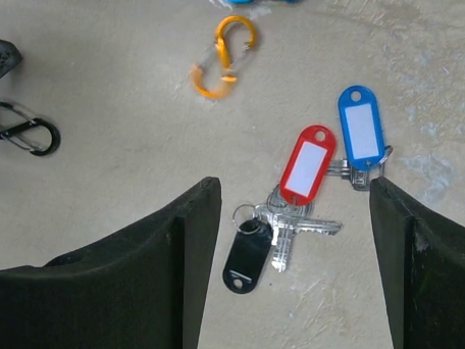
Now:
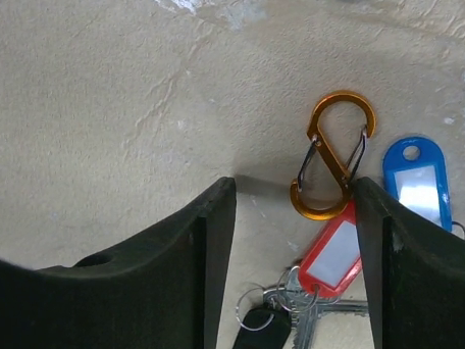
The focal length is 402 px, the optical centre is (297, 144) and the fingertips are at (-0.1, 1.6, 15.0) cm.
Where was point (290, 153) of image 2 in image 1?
[279, 96]
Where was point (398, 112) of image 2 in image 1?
[346, 70]
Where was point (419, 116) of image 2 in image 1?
[359, 72]
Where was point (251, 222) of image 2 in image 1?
[250, 148]
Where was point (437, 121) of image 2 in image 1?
[371, 76]
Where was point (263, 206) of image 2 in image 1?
[260, 135]
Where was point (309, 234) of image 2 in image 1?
[287, 156]
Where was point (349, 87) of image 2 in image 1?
[316, 53]
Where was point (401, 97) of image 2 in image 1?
[347, 60]
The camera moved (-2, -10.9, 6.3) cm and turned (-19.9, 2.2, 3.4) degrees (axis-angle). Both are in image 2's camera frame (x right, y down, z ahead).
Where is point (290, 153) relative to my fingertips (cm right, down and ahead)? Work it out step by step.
In image 1: (279, 96)
Lens distortion: small
Without the rotation = (279, 96) rotated by (19.9, -2.2, -3.4) degrees = (253, -57)
Shift in y = -57 - 153 = -210 px
Pixels from centre = -57 - 144 = -201 px
Depth = (focal length * move down - pixels from centre * move ahead) / shift = (402 * (-10.9) - (-201) * 6.3) / (-210) = (-4381.8 - (-1266.3)) / (-210) = -3115.5 / (-210) = 14.8 cm
Right of the camera = (x - centre x) * depth / focal length = (290 - 297) * 14.8 / 402 = -0.3 cm
Down from the camera = (y - centre y) * depth / focal length = (153 - 144) * 14.8 / 402 = 0.3 cm
From the fingertips = (right, down, depth) - fingertips = (-0.3, 0.3, 14.8) - (-0.1, 1.6, 15.0) = (-0.2, -1.3, -0.2) cm
Would the fingertips close on that exact spot? maybe
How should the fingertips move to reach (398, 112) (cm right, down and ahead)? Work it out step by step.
In image 1: (346, 70)
Lens distortion: small
Without the rotation = (346, 70) rotated by (19.9, -2.2, -3.4) degrees = (326, -93)
Shift in y = -93 - 112 = -205 px
Pixels from centre = -93 - 144 = -237 px
Depth = (focal length * move down - pixels from centre * move ahead) / shift = (402 * (-10.9) - (-237) * 6.3) / (-205) = (-4381.8 - (-1493.1)) / (-205) = -2888.7 / (-205) = 14.1 cm
Right of the camera = (x - centre x) * depth / focal length = (398 - 297) * 14.1 / 402 = 3.5 cm
Down from the camera = (y - centre y) * depth / focal length = (112 - 144) * 14.1 / 402 = -1.1 cm
From the fingertips = (right, down, depth) - fingertips = (3.5, -1.1, 14.1) - (-0.1, 1.6, 15.0) = (3.6, -2.7, -0.9) cm
Would the fingertips close on that exact spot? no
